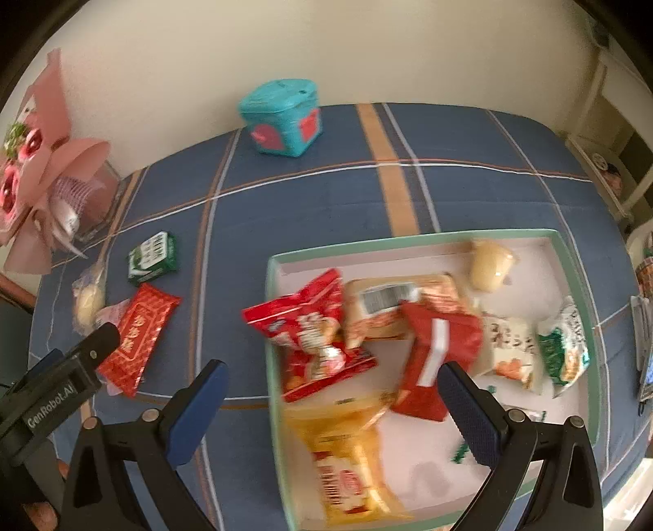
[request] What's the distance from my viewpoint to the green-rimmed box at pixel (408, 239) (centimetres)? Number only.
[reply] 19.1
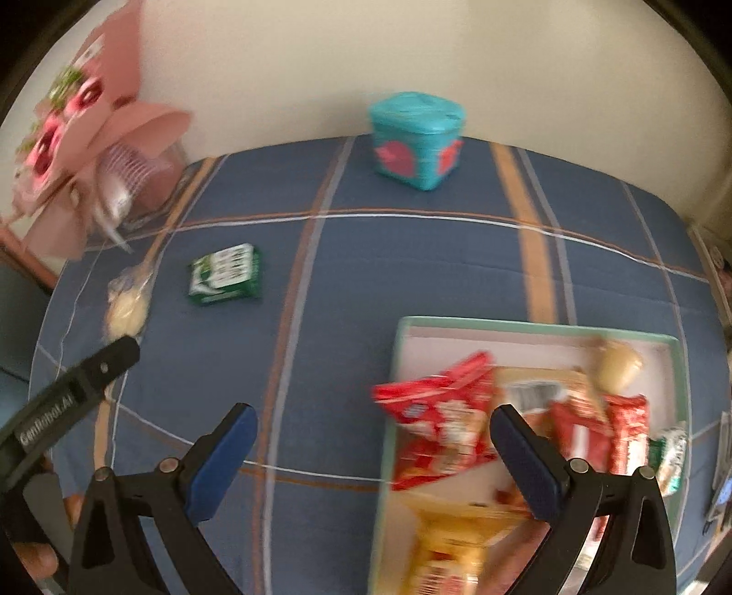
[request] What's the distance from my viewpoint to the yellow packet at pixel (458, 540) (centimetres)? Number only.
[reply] 11.2
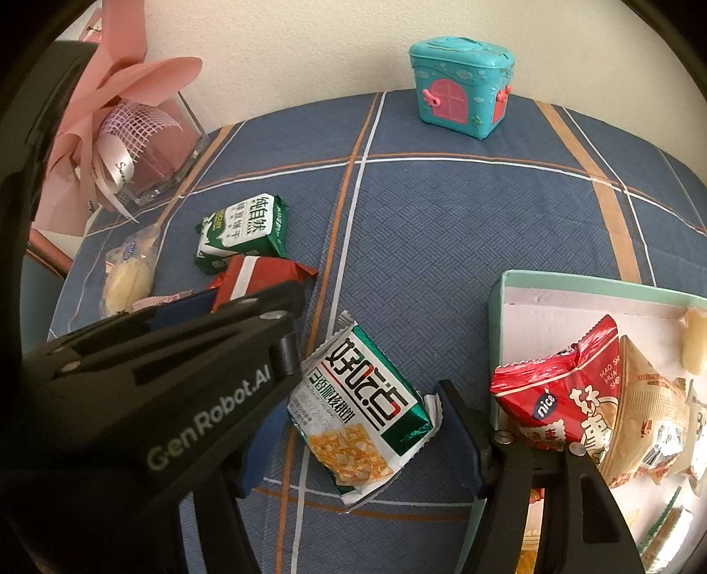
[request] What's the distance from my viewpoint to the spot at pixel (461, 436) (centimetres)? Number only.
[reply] 7.5
